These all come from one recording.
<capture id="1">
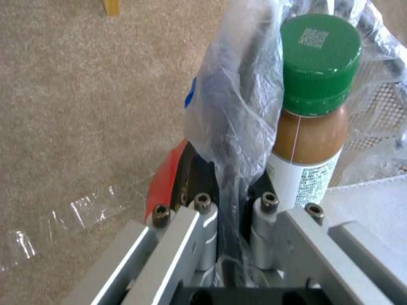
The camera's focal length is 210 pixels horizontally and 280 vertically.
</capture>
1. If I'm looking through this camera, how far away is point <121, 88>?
About 448 millimetres.
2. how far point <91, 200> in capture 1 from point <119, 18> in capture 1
About 306 millimetres.
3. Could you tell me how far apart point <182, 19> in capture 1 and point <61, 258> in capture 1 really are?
About 477 millimetres.
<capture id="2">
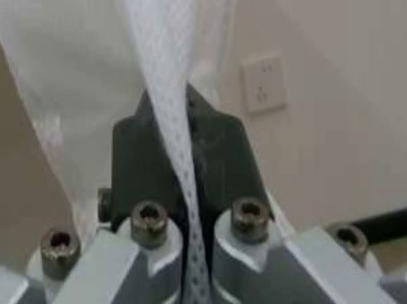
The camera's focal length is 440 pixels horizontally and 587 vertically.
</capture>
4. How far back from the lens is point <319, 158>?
About 1026 millimetres.
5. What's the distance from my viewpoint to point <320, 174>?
About 1035 millimetres.
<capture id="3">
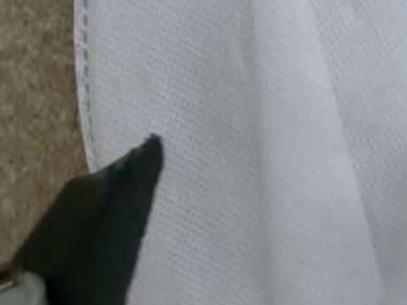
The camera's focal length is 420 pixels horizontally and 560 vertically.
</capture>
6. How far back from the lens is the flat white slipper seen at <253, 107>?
About 134 millimetres.
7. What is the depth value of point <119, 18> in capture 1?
About 467 millimetres.
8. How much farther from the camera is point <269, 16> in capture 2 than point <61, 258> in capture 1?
578 millimetres.
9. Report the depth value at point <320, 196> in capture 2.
About 1046 millimetres.
